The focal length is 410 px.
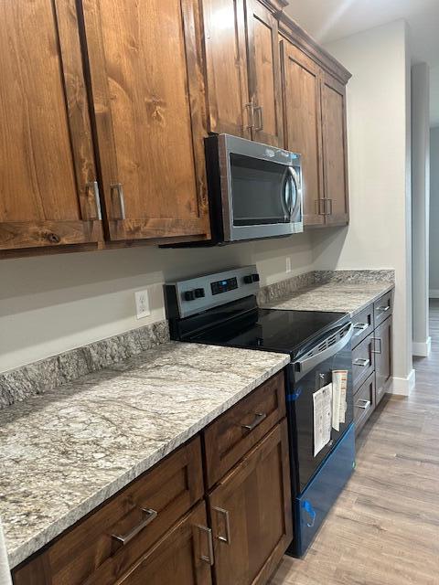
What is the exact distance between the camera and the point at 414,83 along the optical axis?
140 inches

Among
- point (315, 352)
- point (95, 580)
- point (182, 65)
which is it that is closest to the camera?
point (95, 580)

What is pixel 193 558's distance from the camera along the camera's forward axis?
1076 mm

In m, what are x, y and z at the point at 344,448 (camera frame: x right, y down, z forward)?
(0.62, 0.77, 2.04)

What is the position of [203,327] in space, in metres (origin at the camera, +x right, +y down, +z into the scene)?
(-0.07, 0.16, 1.93)

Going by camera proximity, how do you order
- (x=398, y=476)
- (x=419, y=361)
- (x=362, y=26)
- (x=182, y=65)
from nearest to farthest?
(x=182, y=65) → (x=398, y=476) → (x=362, y=26) → (x=419, y=361)

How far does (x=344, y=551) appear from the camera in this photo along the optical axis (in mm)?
1723

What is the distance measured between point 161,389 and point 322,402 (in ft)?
2.68

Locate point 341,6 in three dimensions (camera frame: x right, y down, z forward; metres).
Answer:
(0.74, -1.72, 2.49)

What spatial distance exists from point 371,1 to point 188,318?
7.30 ft

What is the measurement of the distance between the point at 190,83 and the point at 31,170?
0.75m

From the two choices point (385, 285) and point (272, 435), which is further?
point (385, 285)

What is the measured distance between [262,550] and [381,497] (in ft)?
2.96

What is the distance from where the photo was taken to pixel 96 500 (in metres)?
0.77

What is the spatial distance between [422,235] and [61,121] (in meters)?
3.37

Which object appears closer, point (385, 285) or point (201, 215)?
point (201, 215)

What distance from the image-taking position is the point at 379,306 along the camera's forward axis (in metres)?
2.74

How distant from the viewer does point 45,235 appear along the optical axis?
99cm

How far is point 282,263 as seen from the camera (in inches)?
114

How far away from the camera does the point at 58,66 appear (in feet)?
3.35

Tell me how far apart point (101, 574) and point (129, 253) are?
1.12m

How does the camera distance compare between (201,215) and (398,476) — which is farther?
(398,476)

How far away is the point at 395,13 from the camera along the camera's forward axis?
2658mm
